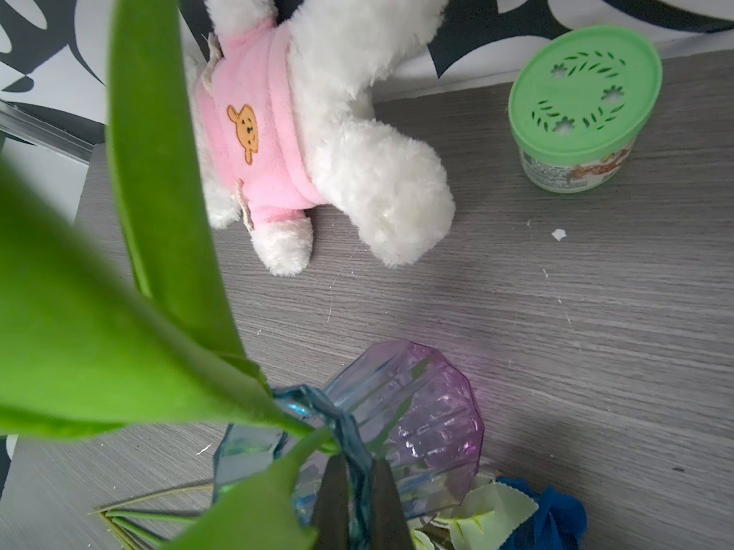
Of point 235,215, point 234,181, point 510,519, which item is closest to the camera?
point 510,519

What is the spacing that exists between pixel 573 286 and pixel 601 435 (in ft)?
0.26

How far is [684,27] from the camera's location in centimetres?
20.4

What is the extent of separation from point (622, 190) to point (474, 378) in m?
0.14

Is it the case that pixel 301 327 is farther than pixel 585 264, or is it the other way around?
pixel 301 327

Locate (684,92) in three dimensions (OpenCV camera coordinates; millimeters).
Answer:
(187, -100, 193)

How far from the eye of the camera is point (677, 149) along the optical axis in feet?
0.62

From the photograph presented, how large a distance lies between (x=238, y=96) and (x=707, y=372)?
12.79 inches

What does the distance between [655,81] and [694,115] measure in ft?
0.20

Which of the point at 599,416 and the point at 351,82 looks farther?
the point at 351,82

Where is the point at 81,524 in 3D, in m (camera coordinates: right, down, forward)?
(-0.349, 0.286, 0.408)

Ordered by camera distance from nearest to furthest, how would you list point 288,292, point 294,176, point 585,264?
point 585,264 → point 294,176 → point 288,292

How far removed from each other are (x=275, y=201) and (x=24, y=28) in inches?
13.56

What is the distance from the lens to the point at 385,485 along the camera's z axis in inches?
3.04

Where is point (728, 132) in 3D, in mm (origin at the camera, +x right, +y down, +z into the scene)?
(199, -73, 179)

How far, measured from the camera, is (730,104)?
182 millimetres

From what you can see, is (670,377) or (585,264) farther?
(585,264)

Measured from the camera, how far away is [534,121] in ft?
0.60

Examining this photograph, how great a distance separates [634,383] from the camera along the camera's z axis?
0.18m

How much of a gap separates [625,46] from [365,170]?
0.14 meters

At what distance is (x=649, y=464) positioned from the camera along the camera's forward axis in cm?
16.6

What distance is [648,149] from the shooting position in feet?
0.64

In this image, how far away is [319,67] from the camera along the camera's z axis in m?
0.21
